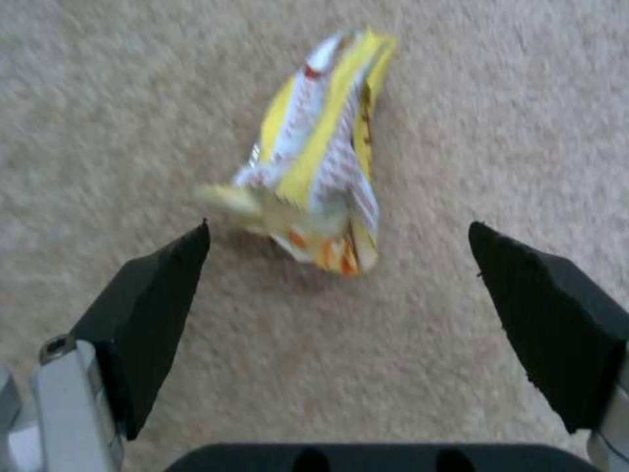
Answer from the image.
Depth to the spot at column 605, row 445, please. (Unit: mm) 74 mm
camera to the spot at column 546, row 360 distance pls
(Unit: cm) 8.9 cm
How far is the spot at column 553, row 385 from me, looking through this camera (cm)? 8.7 cm
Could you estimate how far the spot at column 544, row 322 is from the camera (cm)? 8.9 cm
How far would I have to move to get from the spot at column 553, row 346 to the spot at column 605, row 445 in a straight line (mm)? 19 mm
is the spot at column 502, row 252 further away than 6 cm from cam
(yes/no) yes
